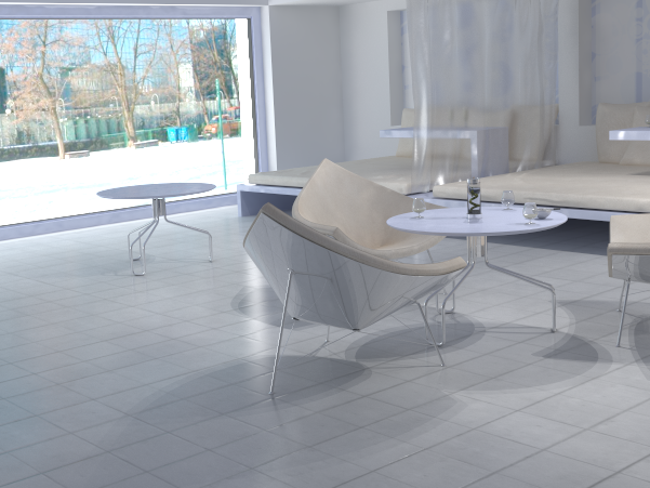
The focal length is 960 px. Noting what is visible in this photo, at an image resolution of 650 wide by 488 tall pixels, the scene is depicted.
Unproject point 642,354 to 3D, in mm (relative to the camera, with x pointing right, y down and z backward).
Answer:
(1334, 463, -4174)

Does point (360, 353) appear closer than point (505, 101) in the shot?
Yes

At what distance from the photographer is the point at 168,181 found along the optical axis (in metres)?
11.2

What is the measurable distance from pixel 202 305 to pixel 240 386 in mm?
1520

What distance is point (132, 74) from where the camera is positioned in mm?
10714

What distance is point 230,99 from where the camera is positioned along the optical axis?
11.7 m

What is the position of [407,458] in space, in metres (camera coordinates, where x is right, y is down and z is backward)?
(0.26, 0.69, -3.13)

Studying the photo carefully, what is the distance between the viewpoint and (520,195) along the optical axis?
6628 mm

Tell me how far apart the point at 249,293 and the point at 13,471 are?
2.63 meters

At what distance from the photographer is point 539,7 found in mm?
8071

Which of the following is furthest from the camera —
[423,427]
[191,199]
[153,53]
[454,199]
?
[153,53]

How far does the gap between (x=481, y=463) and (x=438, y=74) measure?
472 cm

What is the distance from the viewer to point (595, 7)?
27.8 feet

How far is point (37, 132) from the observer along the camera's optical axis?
9.98 m

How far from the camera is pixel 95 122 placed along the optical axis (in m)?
10.4

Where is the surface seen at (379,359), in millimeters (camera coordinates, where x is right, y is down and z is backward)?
(232, 503, -4218)

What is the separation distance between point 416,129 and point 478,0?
1162 mm

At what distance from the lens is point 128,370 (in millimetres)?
4180

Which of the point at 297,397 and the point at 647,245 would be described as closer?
the point at 297,397

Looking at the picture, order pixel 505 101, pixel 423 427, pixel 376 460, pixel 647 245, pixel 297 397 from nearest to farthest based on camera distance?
pixel 376 460, pixel 423 427, pixel 297 397, pixel 647 245, pixel 505 101

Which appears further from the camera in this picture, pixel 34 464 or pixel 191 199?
pixel 191 199

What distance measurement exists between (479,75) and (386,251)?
9.79 feet

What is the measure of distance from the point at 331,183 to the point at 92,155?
5.53m
